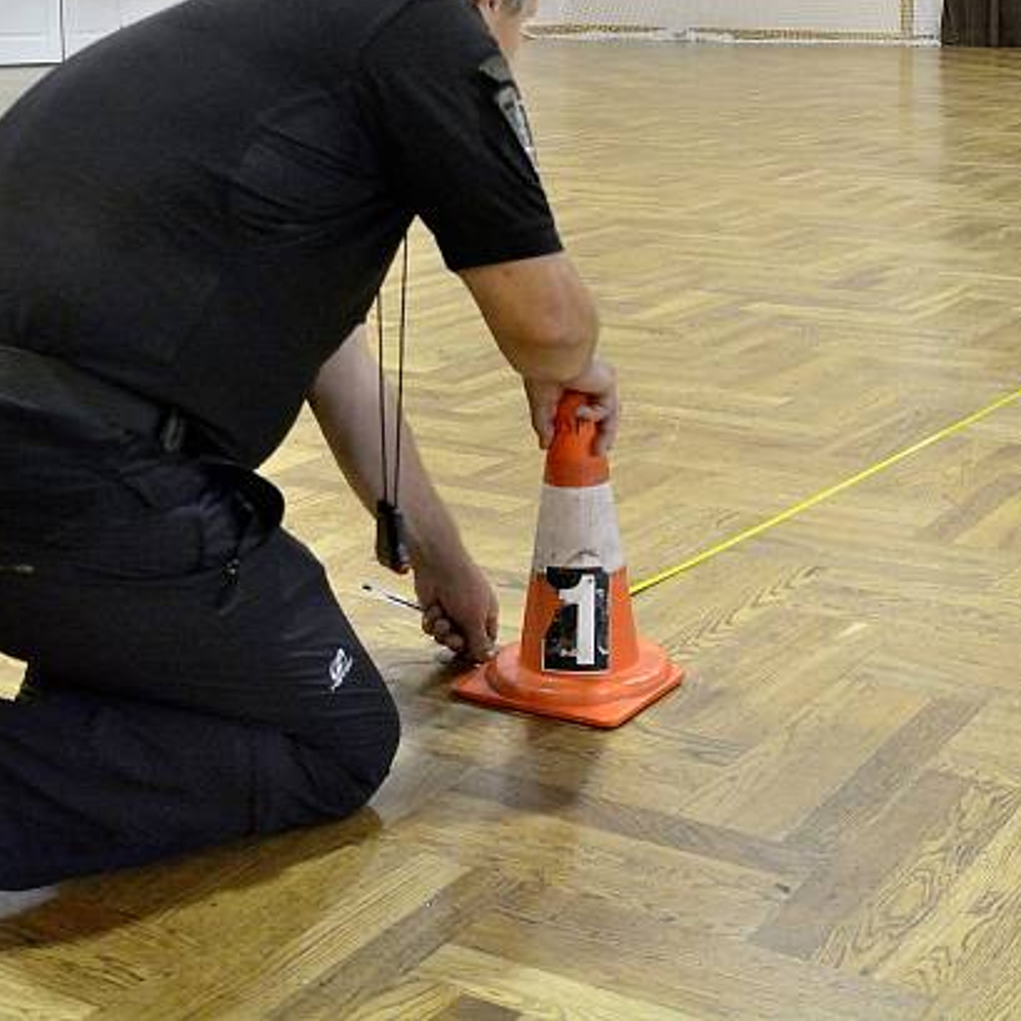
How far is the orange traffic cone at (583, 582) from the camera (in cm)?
225.0
